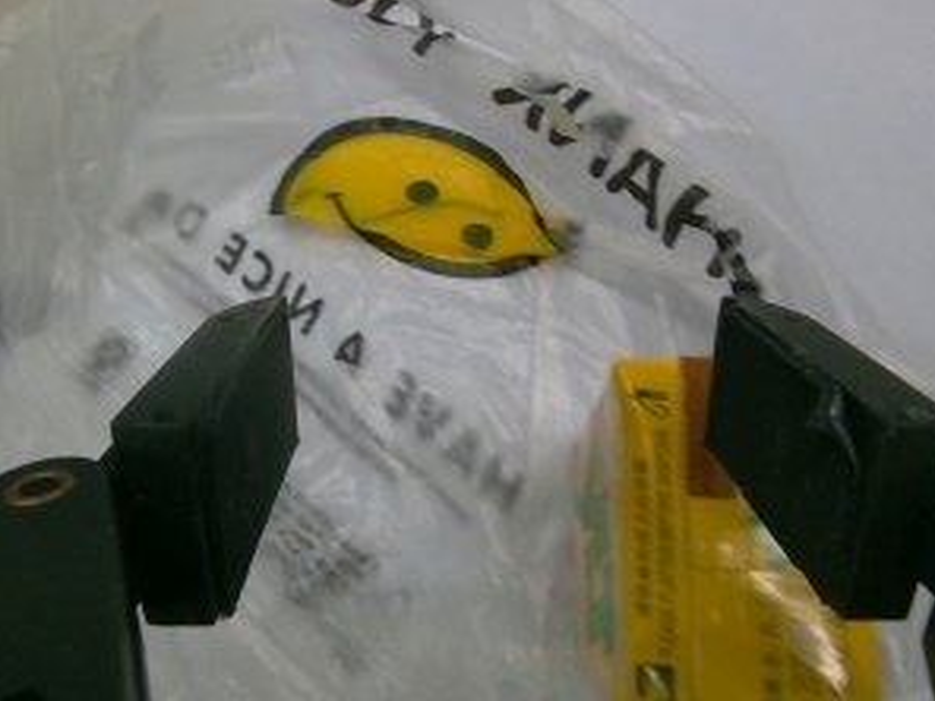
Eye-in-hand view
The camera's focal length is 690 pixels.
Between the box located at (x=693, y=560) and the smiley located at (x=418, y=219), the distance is 16.8 cm.
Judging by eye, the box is 11.0 cm from the camera.
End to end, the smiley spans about 10.5 cm.
